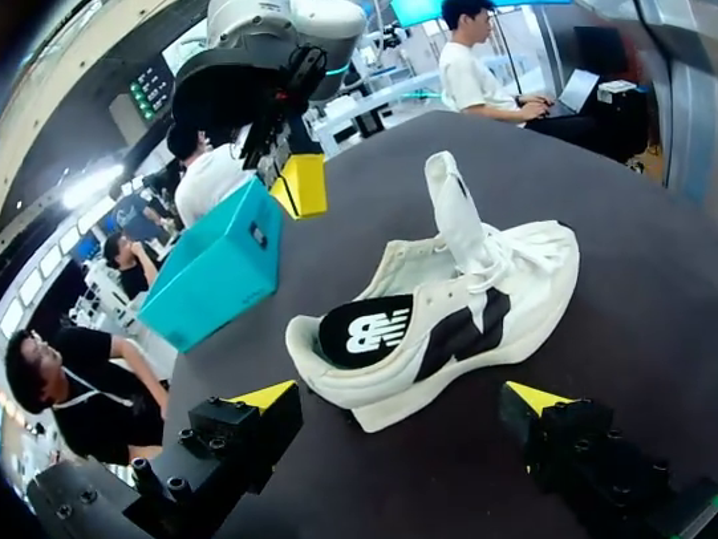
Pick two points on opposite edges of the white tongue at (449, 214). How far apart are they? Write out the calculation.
Actual size ≈ 2.8 cm
Opposite edges: (435, 220), (474, 204)
Size in pixels = √((474 - 435)² + (220 - 204)²) = 42 px
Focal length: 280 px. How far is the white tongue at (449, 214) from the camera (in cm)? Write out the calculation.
Distance from the camera = focal length · actual size / size in pixels = 280 · 2.8 / 42 = 18.7 cm
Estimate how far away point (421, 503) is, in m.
0.18
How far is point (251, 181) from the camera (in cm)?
64.7
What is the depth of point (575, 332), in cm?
22.7
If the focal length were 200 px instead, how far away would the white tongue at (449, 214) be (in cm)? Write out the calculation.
Distance from the camera = focal length · actual size / size in pixels = 200 · 2.8 / 42 = 13.3 cm
